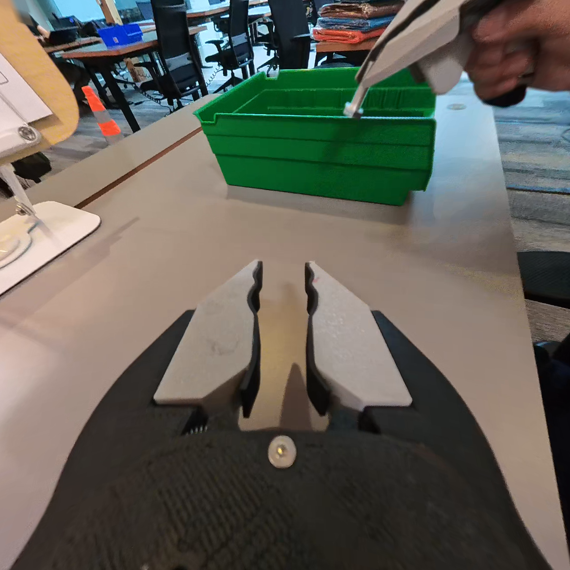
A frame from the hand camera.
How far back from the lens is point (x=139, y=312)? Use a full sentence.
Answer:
The distance between the lens and point (x=139, y=312) is 24.3 cm.
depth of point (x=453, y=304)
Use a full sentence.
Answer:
The depth of point (x=453, y=304) is 21.6 cm.
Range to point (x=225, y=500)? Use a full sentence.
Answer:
The distance from the camera to point (x=225, y=500) is 4.3 cm.
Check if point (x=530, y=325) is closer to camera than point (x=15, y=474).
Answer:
No
